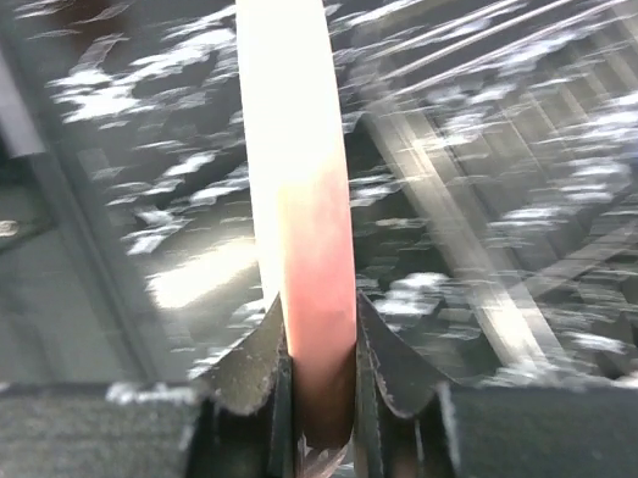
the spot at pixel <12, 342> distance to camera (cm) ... 38
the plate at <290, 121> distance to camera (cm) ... 9
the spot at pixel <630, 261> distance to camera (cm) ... 41
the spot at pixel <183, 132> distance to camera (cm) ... 43
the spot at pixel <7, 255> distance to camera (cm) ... 39
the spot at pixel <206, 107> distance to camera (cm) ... 44
